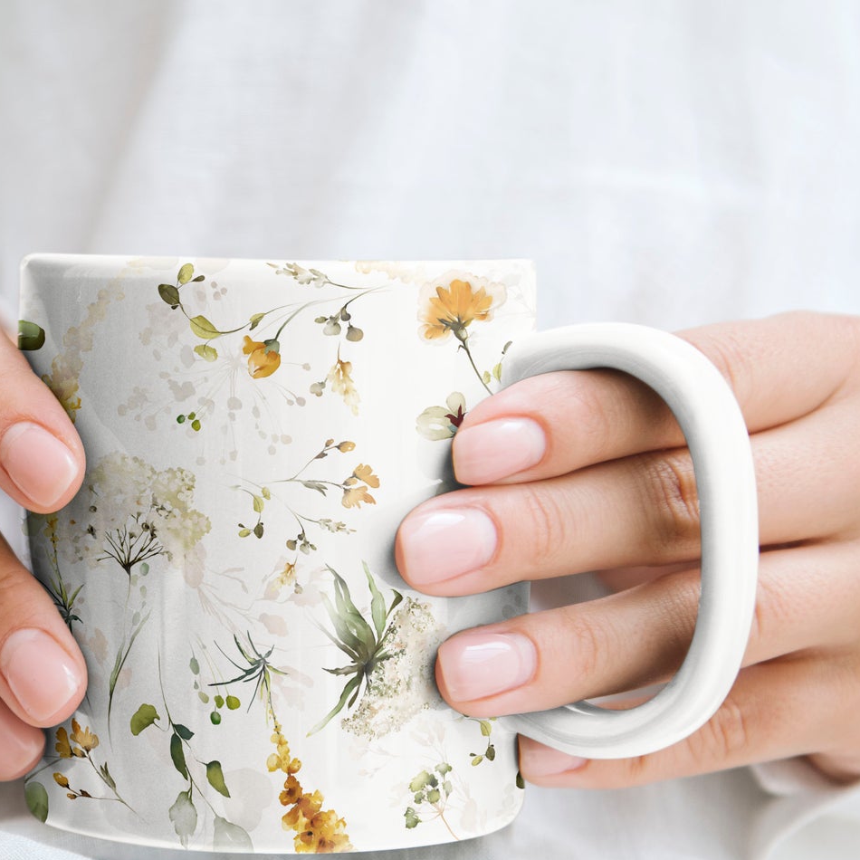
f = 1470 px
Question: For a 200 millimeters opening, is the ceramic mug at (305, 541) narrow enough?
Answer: Yes.

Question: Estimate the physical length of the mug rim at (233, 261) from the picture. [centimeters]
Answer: 8.2 centimeters.

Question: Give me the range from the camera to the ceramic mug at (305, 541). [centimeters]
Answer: 23.1 centimeters.

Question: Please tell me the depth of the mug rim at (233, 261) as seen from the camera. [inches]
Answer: 8.8 inches.

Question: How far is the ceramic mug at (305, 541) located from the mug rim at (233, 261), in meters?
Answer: 0.045 meters.

